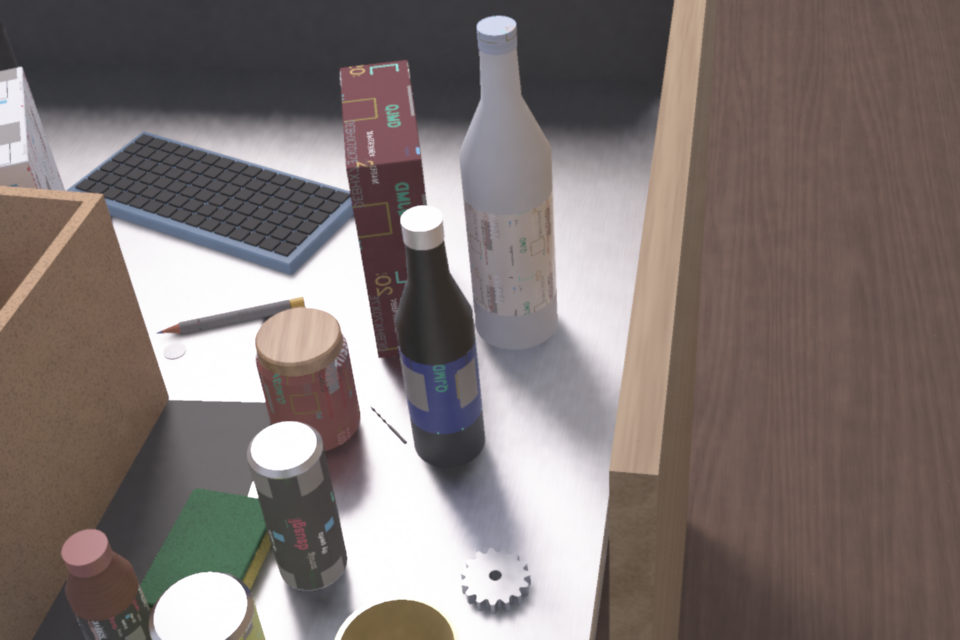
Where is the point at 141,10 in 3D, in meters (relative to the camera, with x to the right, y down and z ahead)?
(-0.408, -0.373, 1.515)

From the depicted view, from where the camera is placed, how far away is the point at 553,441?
1040 mm

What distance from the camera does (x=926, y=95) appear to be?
2848 mm

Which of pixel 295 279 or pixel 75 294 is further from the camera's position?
pixel 295 279

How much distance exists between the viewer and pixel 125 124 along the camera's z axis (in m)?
1.47

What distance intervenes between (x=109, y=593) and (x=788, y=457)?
1.44 meters

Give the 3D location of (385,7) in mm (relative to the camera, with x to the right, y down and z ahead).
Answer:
(-109, -361, 1453)

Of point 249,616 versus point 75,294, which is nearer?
point 249,616

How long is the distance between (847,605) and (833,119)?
1.31 m

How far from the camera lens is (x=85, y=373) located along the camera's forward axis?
96.4 cm

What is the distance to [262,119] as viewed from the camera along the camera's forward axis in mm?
1452

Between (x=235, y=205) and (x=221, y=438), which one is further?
(x=235, y=205)

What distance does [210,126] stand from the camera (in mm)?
1448

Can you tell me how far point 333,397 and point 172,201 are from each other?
0.41 meters

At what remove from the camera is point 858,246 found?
96.92 inches

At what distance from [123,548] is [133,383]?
139 mm

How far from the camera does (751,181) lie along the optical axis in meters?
2.65
